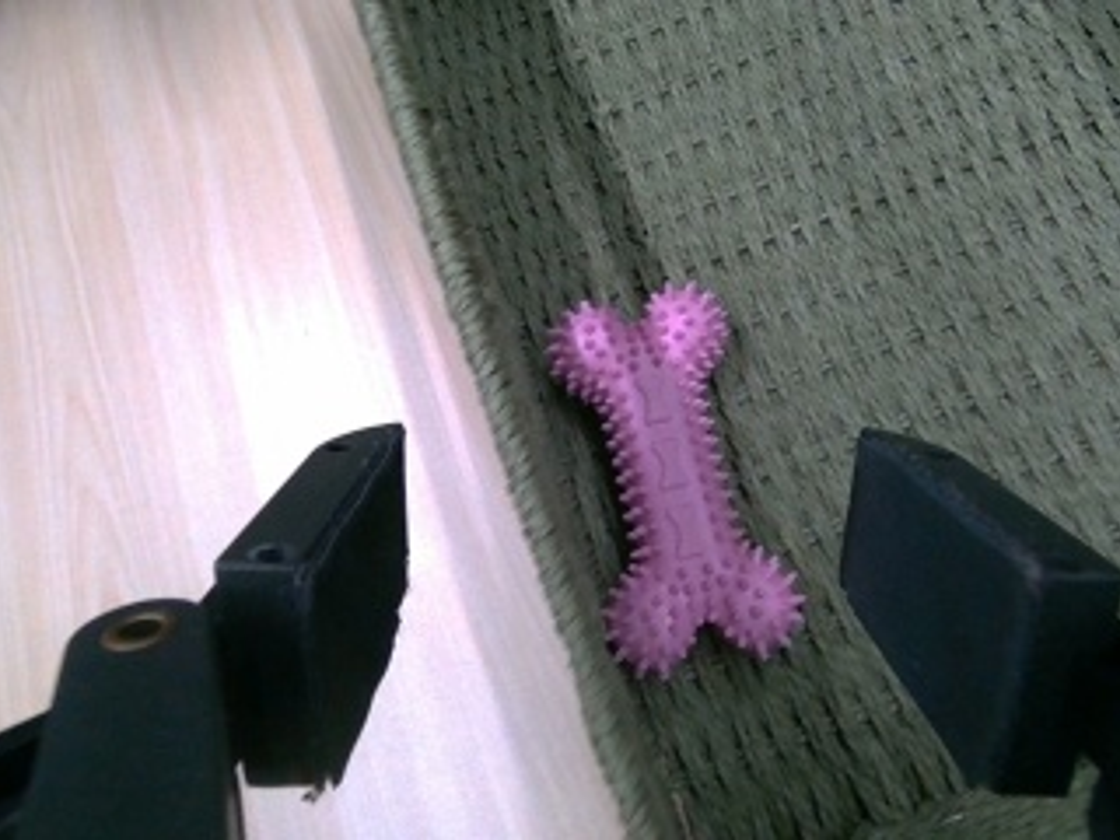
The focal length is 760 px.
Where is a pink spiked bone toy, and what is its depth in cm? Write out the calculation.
Location: (705, 579)
Opposite edges: (643, 322), (707, 620)
Span in the image = √((707 - 643)² + (620 - 322)²) = 305 px
Physical span ≈ 9.2 cm
Distance = focal length × physical span / span in the image = 760 × 9.2 / 305 = 22.9 cm
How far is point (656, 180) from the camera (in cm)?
28.1
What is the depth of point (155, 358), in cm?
30.2
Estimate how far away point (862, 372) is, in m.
0.25
